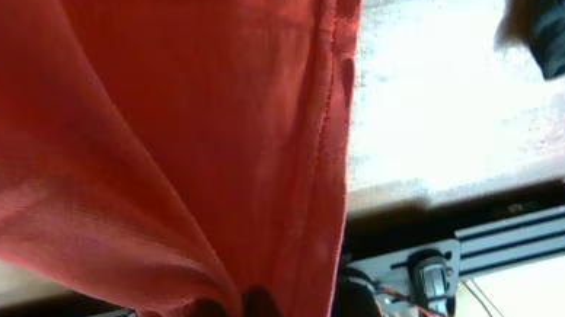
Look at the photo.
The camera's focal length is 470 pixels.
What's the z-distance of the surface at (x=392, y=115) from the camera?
roughly 0.312 metres
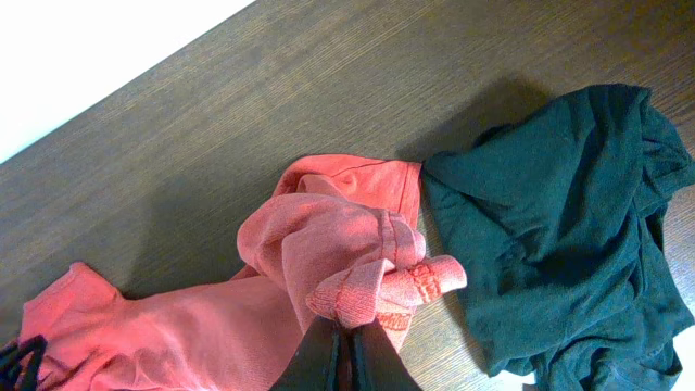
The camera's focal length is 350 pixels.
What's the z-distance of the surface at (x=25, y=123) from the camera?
roughly 0.431 metres
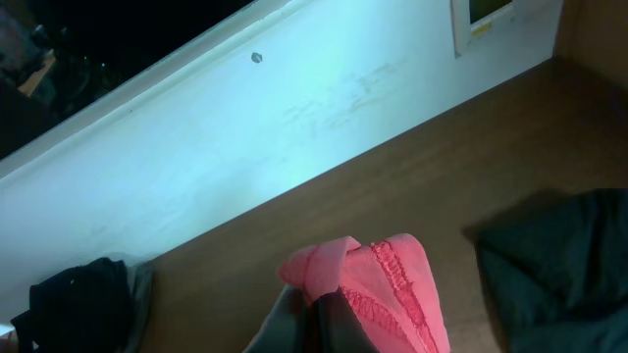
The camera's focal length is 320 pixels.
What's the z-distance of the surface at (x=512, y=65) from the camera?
roughly 0.689 metres
